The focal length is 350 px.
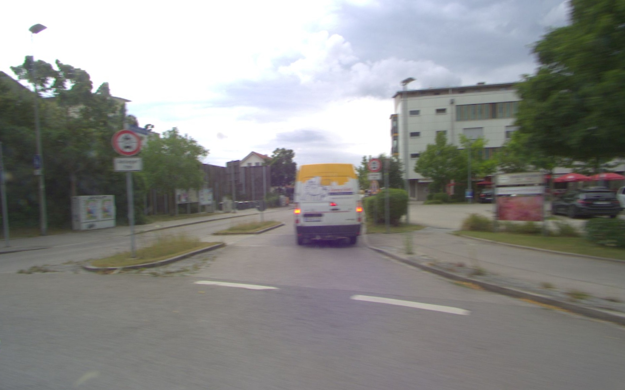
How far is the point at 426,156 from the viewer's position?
37.8m

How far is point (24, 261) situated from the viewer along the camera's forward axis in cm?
862

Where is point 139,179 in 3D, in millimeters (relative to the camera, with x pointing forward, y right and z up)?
(19169, -9686, 826)

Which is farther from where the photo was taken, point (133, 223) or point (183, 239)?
point (133, 223)

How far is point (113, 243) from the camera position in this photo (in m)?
12.2

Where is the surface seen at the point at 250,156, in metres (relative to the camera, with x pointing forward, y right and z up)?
(72.53, -12.97, 7.82)

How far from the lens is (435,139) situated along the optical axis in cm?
3813

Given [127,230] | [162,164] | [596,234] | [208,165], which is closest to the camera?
[596,234]

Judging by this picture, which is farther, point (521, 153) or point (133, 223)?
point (521, 153)

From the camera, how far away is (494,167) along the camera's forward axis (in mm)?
38058

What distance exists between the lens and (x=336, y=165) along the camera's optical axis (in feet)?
33.5

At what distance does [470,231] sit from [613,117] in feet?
20.0

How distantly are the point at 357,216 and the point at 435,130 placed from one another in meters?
41.0

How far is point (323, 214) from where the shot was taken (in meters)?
10.1

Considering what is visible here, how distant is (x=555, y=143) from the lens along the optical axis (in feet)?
28.0

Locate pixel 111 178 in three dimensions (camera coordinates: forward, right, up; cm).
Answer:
(1875, -1095, 85)

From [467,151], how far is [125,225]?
116 ft

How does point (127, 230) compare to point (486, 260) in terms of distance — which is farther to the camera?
point (127, 230)

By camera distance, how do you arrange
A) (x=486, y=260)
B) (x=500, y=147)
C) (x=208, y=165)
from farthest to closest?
(x=500, y=147) > (x=208, y=165) > (x=486, y=260)

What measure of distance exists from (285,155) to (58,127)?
31.5 metres

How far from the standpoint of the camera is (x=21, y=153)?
53.8ft

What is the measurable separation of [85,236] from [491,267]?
14772 millimetres

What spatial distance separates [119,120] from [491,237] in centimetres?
1641
